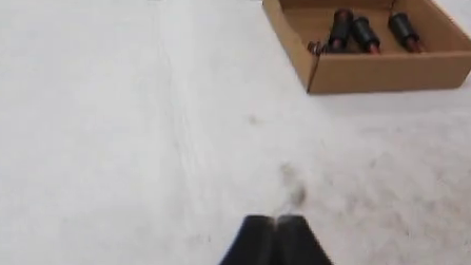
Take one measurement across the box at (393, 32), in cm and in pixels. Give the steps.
Actual size ~ 17.3 cm
Edges: (275, 32), (465, 32)
Size in pixels = 465 - 275 = 190 px
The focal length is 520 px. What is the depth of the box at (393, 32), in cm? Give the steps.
Distance = focal length * actual size / size in pixels = 520 * 17.3 / 190 = 47.3 cm
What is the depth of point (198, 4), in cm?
51.3
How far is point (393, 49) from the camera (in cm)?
50.9
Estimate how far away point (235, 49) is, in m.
0.463
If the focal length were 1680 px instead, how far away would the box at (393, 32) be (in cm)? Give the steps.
Distance = focal length * actual size / size in pixels = 1680 * 17.3 / 190 = 153.0 cm
